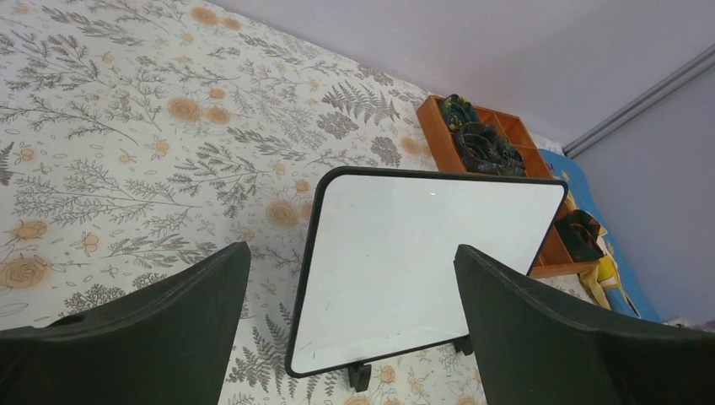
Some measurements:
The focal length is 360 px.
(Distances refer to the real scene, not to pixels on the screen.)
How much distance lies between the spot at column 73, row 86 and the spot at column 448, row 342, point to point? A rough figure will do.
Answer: About 52 centimetres apart.
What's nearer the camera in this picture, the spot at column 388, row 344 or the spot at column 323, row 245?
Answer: The spot at column 323, row 245 is nearer.
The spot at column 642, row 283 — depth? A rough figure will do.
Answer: Depth: 77 centimetres.
